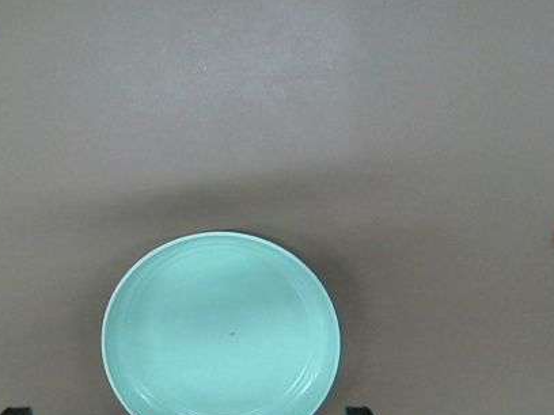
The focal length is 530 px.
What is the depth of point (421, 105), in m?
0.419
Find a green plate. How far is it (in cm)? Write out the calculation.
Location: (220, 339)
Edges: (102, 343), (340, 343)
Apparent size = 340 - 102 = 238 px
Physical size ≈ 19.8 cm
Depth = focal length · physical size / apparent size = 530 · 19.8 / 238 = 44.1 cm
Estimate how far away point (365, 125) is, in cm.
42.3
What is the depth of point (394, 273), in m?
0.444
